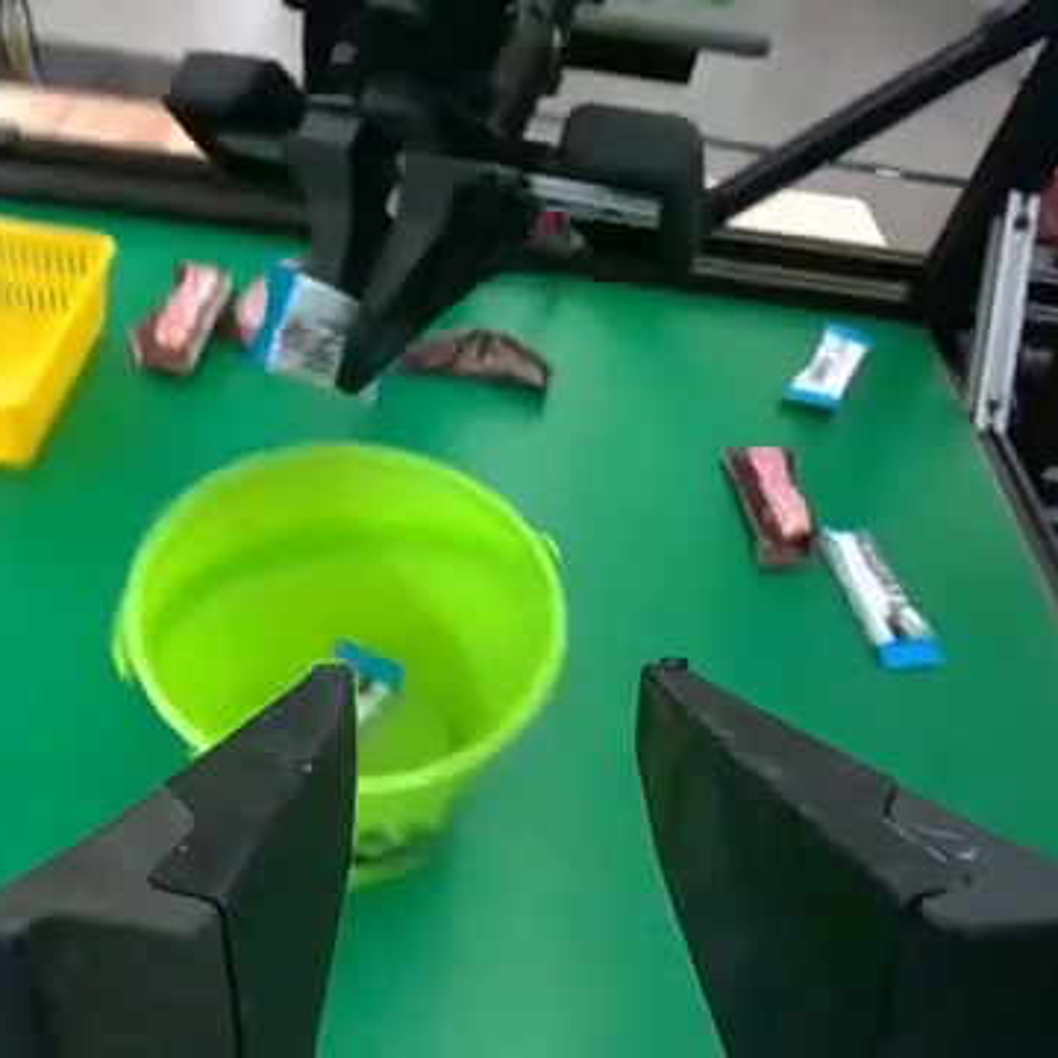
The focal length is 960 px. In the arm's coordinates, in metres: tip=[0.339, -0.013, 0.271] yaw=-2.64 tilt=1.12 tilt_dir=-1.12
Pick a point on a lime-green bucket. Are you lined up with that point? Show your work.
Lime-green bucket: pixel (336, 542)
Going straight down, the gripper lands: below the picture
Offset right in the picture ≈ -0.021 m
Offset up in the picture ≈ 0.211 m
Picture right, in the arm's axes = (cos(yaw), sin(yaw)) = (cos(-2.64), sin(-2.64)) = (-0.877, -0.481)
Picture up, in the arm's axes = (-sin(yaw), cos(yaw)) = (0.481, -0.877)
Move = offset right × picture right + offset up × picture up = -0.021 × (-0.877, -0.481) + 0.211 × (0.481, -0.877) = (0.120, -0.175) m
New position = tip + move = (0.339, -0.013) + (0.120, -0.175) = (0.459, -0.188) m
Length of the move = √(0.120² + (-0.175)²) = 0.212 m
Lined up (within 0.02 m)? 0.212 ≥ 0.02, so no
